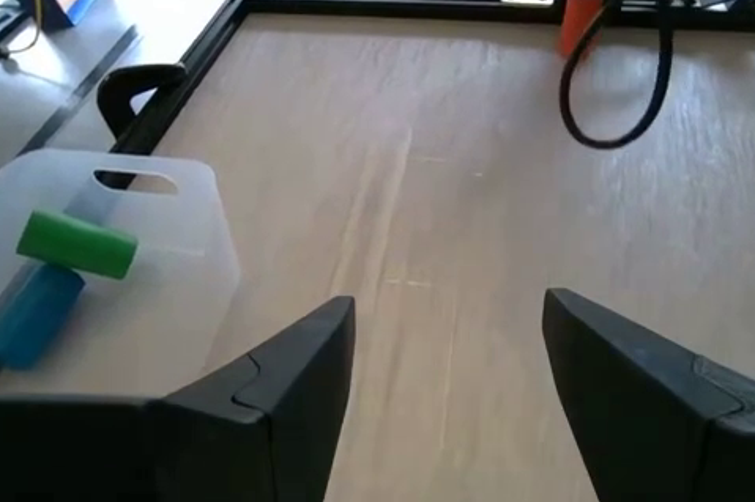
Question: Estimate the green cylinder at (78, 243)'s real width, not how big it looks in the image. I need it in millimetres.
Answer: 30 mm

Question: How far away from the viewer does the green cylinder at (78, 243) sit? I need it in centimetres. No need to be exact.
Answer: 31 cm

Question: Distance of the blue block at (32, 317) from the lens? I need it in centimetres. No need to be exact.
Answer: 30 cm

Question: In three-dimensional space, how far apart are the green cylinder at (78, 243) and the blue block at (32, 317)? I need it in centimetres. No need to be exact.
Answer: 5 cm

